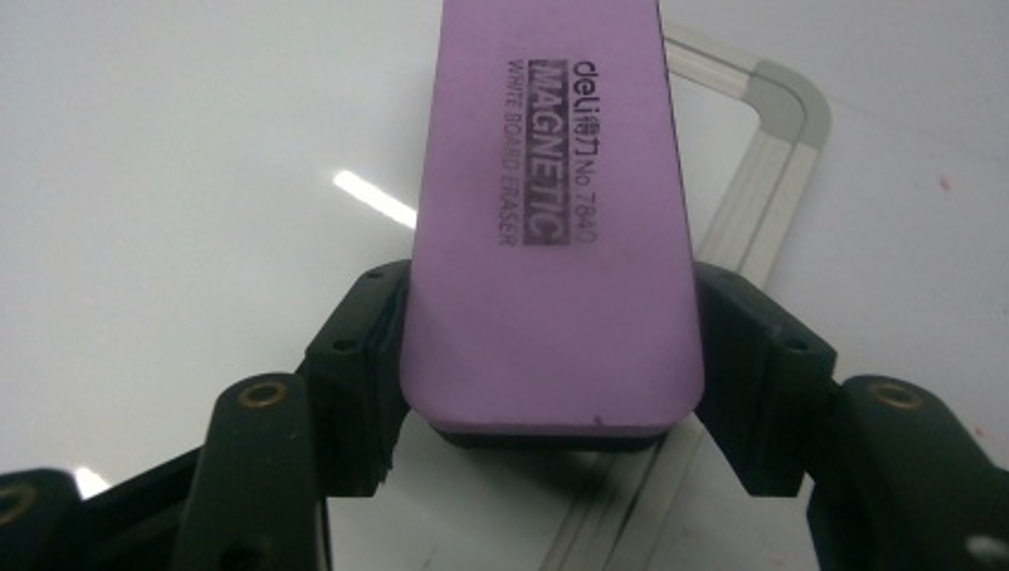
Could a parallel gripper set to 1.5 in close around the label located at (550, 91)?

Yep.

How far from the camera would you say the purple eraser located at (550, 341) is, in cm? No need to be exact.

8 cm.

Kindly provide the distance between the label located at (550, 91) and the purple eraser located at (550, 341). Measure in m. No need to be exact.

0.05 m.

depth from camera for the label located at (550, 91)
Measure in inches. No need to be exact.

4 in.

